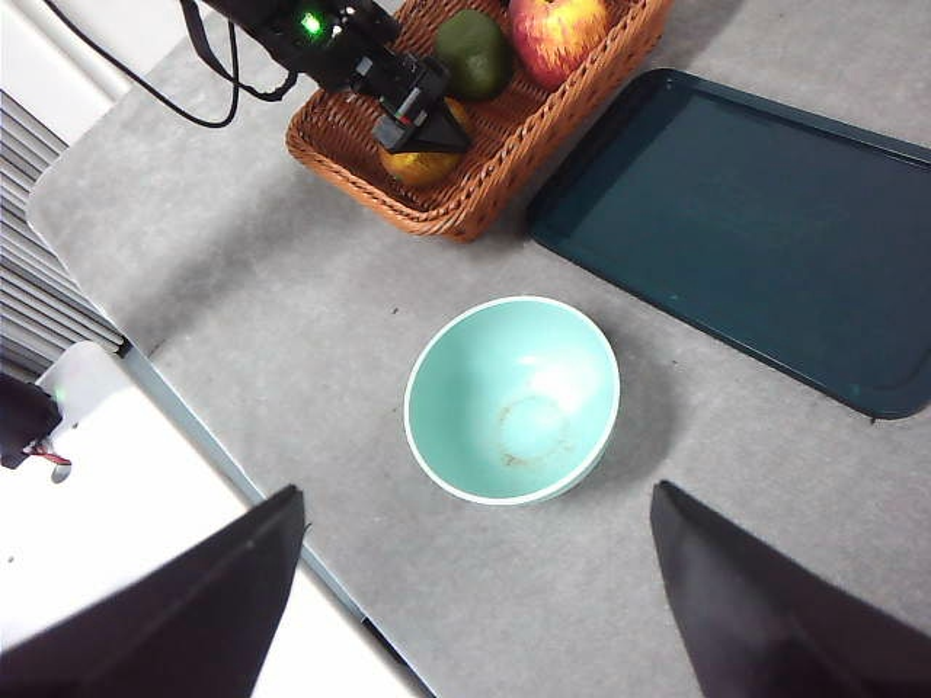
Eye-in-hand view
Needed: the hand-frame displacement taking the fingertips to the white ledge.
[1] left 24.5 cm; up 20.4 cm; forward 28.9 cm
[2] right 24.5 cm; up 20.4 cm; forward 28.9 cm
[3] right 24.5 cm; down 20.4 cm; forward 28.9 cm
[4] left 24.5 cm; down 20.4 cm; forward 28.9 cm
4
Please check if the fingers are aligned to the basket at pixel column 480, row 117 within 3 cm.
[1] No
[2] Yes
1
Camera view: the bowl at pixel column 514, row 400 left or right of the gripper?
[1] left
[2] right
2
Given the gripper's current pointing direction, how far ahead of the fingertips is the basket?
[1] 77.9 cm
[2] 44.2 cm
2
Tell me whether the plate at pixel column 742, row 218 sits left of the fingers.
[1] No
[2] Yes
1
